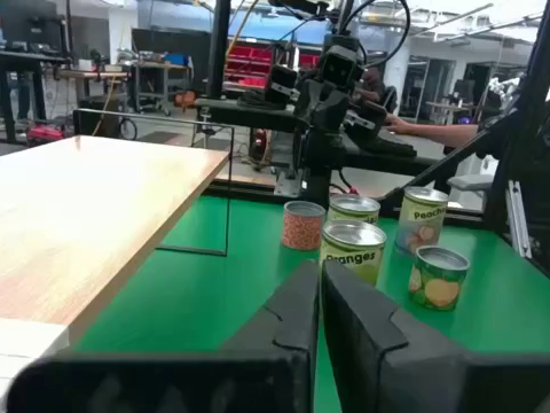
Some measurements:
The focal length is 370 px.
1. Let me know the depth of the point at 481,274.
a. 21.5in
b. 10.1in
a
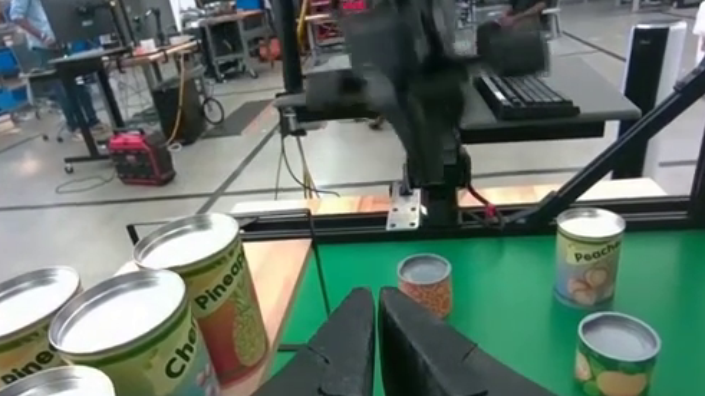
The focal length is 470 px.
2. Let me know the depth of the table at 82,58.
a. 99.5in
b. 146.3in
b
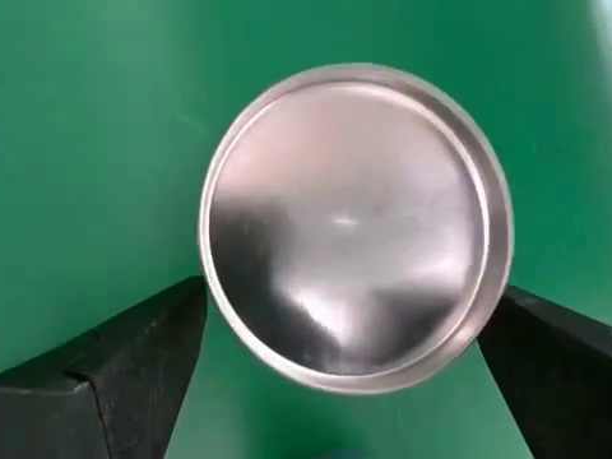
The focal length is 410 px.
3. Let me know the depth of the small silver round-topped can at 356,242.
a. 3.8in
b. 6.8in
a
